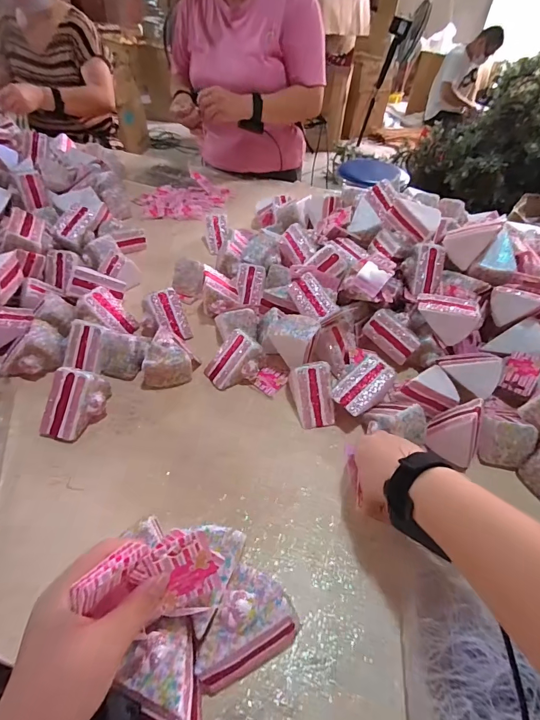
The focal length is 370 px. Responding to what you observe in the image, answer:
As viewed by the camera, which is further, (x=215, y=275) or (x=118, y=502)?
(x=215, y=275)

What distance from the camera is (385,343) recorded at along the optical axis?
61.0cm

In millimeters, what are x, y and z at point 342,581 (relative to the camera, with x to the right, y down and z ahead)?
(77, 233, 394)

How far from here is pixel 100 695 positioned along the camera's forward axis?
22.9cm

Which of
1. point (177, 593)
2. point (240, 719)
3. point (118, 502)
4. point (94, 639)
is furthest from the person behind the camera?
point (118, 502)

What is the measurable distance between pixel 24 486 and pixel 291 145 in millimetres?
1135

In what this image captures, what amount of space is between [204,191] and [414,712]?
111.8cm

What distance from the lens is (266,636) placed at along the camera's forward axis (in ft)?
1.026

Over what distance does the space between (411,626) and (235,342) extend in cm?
39.9

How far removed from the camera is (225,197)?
1.049 metres

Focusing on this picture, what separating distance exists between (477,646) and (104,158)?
1.261 meters

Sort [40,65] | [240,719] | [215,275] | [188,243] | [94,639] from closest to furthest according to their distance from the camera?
1. [94,639]
2. [240,719]
3. [215,275]
4. [188,243]
5. [40,65]

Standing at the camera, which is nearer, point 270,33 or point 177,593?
point 177,593

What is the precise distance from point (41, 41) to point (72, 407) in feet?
4.737

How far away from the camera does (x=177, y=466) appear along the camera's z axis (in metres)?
0.486

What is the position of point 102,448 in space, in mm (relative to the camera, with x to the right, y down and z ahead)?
(-217, 116, 491)

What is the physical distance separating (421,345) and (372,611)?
380 millimetres

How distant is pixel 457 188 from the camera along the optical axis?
235.1cm

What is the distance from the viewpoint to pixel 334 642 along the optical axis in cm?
35.8

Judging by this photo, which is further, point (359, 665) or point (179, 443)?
point (179, 443)

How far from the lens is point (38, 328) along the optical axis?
55.0cm

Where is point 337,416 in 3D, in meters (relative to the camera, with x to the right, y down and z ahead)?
(0.097, 0.080, 0.533)

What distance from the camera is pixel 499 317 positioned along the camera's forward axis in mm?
615
